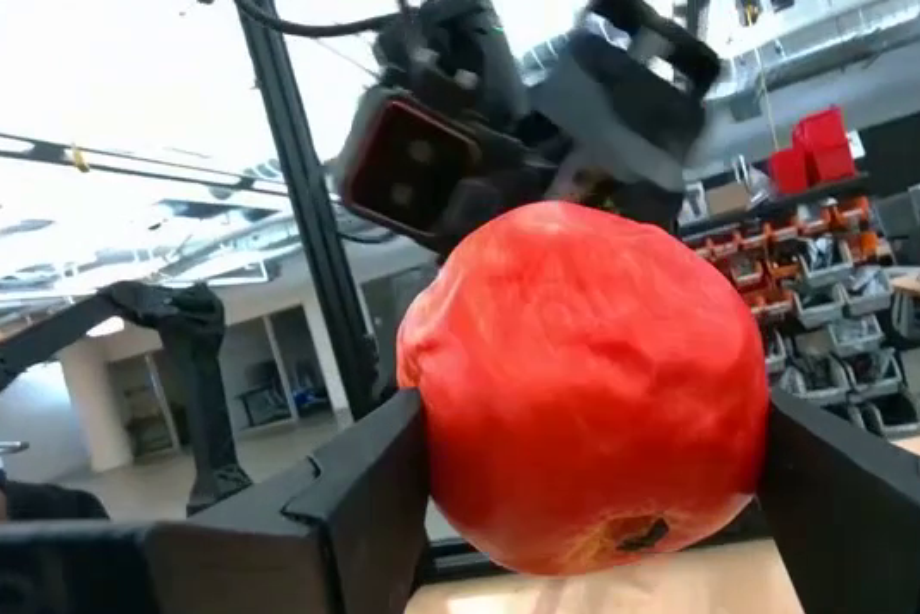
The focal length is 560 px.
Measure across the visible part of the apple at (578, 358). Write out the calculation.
Real size ~ 6.7 cm
Edges: (531, 205), (641, 559)
Size in pixels = sqrt((641 - 531)**2 + (559 - 205)**2) = 371 px
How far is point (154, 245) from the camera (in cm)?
459.9
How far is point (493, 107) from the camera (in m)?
0.249
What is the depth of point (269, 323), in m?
4.919
